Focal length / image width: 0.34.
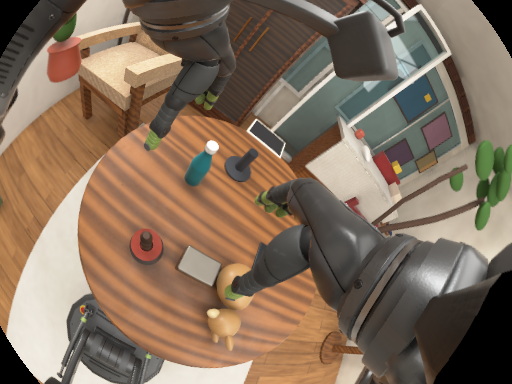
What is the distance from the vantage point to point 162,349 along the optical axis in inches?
9.97

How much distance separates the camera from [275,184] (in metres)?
0.730

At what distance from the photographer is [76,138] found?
0.785 meters

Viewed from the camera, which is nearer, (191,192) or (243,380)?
(191,192)

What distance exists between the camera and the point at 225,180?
589 mm

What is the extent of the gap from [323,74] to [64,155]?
8.438ft

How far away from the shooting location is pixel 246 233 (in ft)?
1.799

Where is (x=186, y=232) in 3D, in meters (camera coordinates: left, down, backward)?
(0.189, 0.110, -0.438)

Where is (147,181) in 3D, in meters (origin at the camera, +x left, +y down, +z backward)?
(0.306, -0.030, -0.425)

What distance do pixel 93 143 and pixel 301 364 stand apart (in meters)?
2.642

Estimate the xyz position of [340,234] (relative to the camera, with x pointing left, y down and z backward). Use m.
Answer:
(-0.040, 0.020, -0.074)

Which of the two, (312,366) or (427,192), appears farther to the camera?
(427,192)

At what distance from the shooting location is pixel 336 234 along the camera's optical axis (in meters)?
0.075

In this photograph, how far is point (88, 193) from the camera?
0.997 ft

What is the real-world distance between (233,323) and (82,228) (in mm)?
432

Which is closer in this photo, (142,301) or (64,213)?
(142,301)

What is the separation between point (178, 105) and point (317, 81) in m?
2.117

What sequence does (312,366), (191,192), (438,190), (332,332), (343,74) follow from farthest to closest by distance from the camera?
(438,190) > (332,332) > (312,366) > (191,192) > (343,74)

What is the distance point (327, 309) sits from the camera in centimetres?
152.2

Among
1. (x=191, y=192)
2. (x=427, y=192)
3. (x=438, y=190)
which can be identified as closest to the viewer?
(x=191, y=192)

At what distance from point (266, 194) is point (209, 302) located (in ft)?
1.229

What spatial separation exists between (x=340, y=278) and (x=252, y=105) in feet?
5.320

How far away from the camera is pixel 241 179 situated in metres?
0.620
